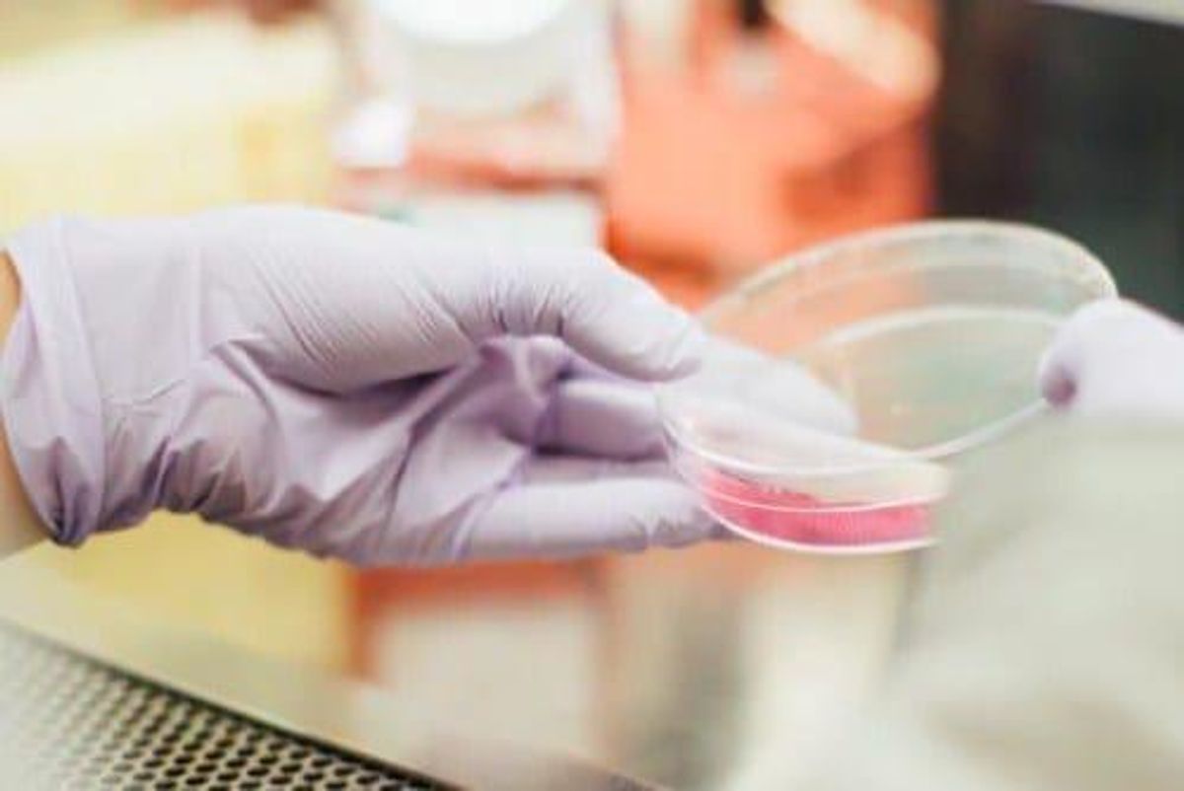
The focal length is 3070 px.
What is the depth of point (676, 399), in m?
0.612
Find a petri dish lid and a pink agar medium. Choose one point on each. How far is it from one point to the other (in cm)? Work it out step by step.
Petri dish lid: at (878, 355), depth ≈ 67.5 cm
Pink agar medium: at (810, 514), depth ≈ 58.1 cm
Difference across the image ≈ 3.8 cm
Depth difference = 67.5 − 58.1 = 9.4 cm
Distance = √(difference across the image² + depth difference²) = √(3.8² + 9.4²) = 10.1 cm
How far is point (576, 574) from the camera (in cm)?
77.4
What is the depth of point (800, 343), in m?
0.660
